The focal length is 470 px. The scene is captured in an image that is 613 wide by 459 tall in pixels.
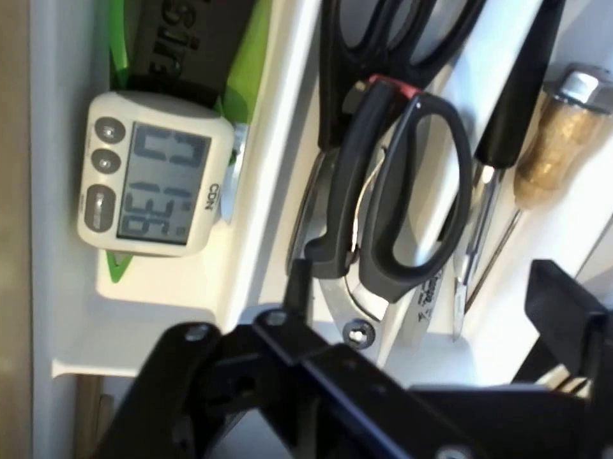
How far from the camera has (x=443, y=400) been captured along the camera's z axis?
0.299 ft

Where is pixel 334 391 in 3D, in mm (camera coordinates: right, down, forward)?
(5, 30, 87)

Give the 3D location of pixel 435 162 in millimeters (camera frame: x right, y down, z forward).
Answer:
(66, -35, 237)

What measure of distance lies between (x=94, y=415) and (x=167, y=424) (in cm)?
27.2

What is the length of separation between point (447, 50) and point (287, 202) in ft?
0.383

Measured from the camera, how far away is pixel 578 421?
84 millimetres

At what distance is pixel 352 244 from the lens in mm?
240

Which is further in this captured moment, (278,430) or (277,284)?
(277,284)

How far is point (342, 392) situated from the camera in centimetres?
8.6

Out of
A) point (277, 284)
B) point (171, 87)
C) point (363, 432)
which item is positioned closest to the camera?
point (363, 432)

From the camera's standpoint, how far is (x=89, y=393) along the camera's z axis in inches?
12.02

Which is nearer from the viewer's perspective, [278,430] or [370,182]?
[278,430]

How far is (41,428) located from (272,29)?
25.0 cm

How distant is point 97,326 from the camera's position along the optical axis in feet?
0.911

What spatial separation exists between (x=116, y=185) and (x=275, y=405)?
0.145 metres

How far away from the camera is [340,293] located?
10.15 inches

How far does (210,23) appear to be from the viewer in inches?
8.20

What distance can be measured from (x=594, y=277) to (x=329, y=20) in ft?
0.892

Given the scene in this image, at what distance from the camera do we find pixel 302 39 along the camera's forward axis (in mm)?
194

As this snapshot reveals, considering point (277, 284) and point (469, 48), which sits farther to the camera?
point (277, 284)

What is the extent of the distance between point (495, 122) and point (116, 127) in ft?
0.621

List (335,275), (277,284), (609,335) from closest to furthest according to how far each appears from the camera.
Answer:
(609,335) → (335,275) → (277,284)

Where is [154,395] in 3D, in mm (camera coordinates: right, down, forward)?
(-30, 33, 93)
